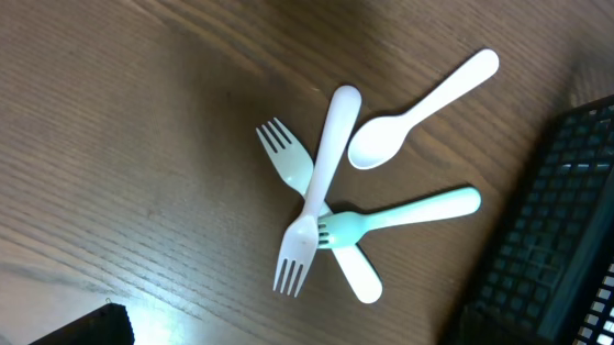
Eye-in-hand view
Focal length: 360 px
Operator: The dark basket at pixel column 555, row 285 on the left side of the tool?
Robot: nope
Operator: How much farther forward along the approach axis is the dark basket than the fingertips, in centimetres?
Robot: 10.8 cm
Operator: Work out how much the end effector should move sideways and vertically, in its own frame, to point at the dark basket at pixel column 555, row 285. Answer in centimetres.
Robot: right 16.9 cm / down 7.7 cm
